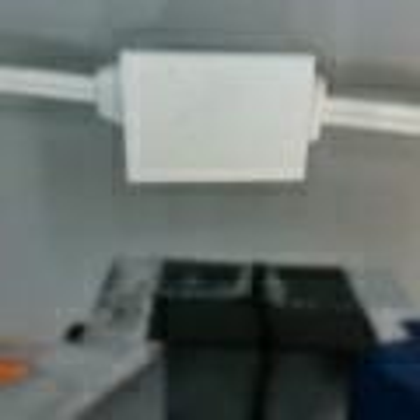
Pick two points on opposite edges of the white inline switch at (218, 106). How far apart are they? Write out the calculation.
Actual span ≈ 2.9 cm
Edges: (218, 54), (218, 180)
Span in pixels = 180 - 54 = 126 px
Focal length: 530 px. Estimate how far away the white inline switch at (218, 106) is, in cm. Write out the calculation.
Depth = focal length · actual span / span in pixels = 530 · 2.9 / 126 = 12.2 cm
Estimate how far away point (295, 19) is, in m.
0.135
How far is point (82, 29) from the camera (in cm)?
14.1
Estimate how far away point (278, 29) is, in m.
0.137
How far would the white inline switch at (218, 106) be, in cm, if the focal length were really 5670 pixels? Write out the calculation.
Depth = focal length · actual span / span in pixels = 5670 · 2.9 / 126 = 130.5 cm
